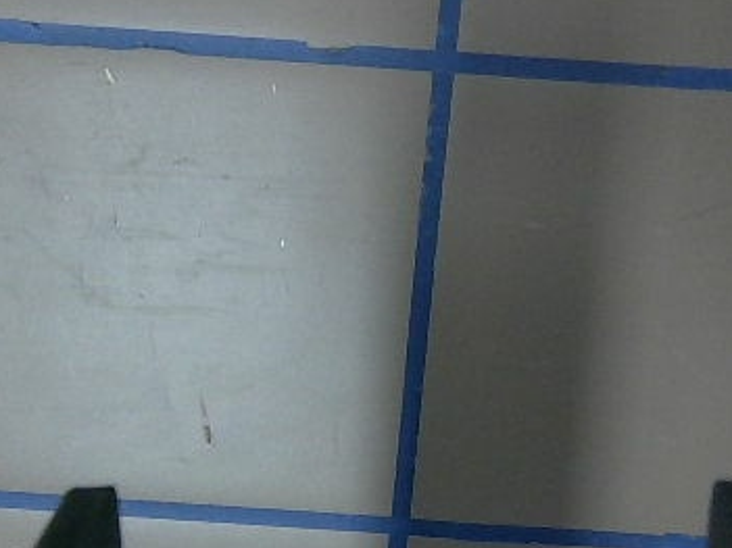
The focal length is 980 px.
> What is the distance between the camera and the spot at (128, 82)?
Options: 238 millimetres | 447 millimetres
447 millimetres
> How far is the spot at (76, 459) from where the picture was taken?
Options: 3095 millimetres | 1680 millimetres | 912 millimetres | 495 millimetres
495 millimetres
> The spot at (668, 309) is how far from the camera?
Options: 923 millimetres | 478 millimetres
478 millimetres
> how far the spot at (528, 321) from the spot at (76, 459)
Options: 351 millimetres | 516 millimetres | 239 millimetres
239 millimetres
